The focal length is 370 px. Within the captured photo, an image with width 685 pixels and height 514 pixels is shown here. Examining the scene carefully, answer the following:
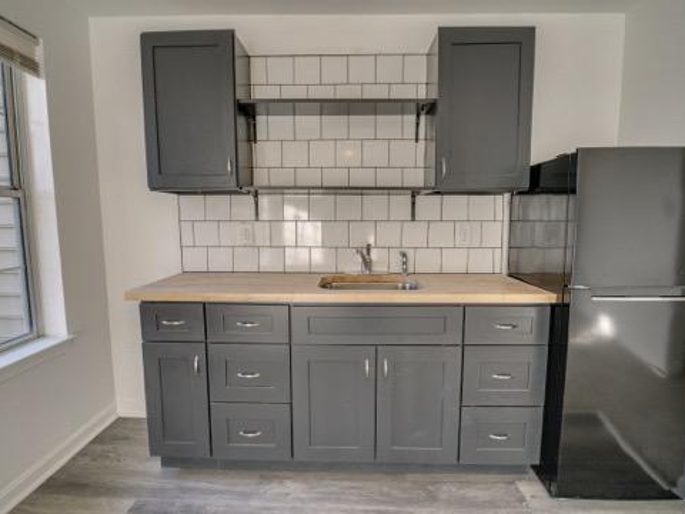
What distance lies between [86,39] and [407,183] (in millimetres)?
2057

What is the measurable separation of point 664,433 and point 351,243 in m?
1.75

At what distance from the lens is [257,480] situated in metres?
1.86

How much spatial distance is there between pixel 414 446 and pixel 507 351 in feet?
2.12

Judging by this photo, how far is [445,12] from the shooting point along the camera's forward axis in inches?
83.2

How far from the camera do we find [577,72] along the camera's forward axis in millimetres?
2160

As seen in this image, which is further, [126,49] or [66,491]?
[126,49]

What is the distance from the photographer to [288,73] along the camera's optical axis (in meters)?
2.19

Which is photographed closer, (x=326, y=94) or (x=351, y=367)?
(x=351, y=367)

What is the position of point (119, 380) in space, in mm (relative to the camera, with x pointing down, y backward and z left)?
(801, -2384, 1449)

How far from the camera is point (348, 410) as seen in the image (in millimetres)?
1799

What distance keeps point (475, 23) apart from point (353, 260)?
60.6 inches

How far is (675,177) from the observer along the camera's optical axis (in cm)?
150

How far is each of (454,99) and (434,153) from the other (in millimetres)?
280

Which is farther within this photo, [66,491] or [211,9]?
[211,9]

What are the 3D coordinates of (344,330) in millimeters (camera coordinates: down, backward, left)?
(349, -1752, -11)

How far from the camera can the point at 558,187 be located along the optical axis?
1671 millimetres

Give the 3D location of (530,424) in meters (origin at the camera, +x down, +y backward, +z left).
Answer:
(0.81, -1.79, -0.91)

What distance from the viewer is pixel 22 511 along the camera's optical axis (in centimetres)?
165

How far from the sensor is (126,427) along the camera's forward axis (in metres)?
2.28

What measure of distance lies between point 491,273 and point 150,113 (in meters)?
2.13
